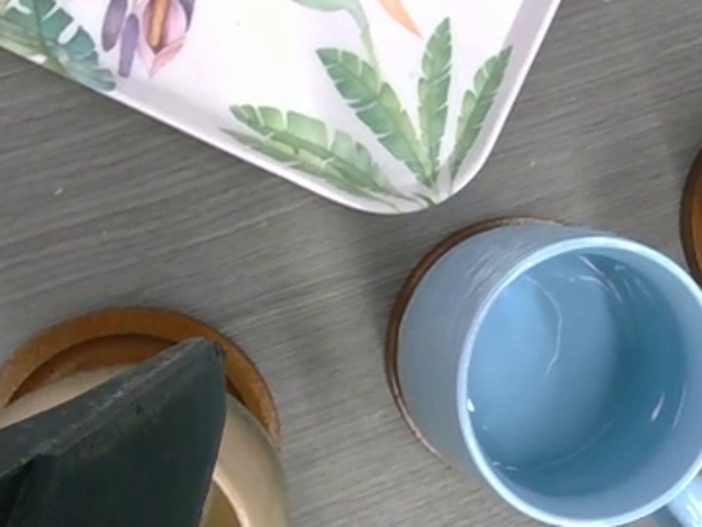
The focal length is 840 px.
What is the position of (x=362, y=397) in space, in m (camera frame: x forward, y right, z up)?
(0.342, 0.006, -0.054)

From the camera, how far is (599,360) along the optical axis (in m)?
0.334

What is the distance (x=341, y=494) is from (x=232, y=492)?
0.353 feet

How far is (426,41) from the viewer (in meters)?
0.337

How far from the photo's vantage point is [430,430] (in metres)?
0.295

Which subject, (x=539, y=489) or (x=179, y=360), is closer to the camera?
(x=179, y=360)

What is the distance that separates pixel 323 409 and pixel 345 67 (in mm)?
136

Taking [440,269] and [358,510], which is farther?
[358,510]

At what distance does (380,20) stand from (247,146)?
0.243 ft

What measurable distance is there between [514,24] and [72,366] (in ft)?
0.704

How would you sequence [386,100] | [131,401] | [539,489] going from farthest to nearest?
[386,100] → [539,489] → [131,401]

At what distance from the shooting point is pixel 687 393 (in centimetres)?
27.0

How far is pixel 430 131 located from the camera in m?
0.338

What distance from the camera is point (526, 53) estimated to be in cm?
32.7

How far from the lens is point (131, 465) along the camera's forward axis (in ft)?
0.377

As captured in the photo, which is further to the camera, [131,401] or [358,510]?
[358,510]

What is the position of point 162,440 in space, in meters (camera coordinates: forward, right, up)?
(0.126, -0.026, -0.025)

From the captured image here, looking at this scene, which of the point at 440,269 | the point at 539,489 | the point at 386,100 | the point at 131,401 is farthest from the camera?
the point at 386,100

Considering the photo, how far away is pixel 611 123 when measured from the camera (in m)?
0.348

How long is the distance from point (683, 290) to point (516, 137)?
11.5 centimetres

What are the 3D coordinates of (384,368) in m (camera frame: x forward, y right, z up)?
(0.342, 0.015, -0.042)

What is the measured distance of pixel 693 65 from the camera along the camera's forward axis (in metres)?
0.351

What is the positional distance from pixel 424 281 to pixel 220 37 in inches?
4.75
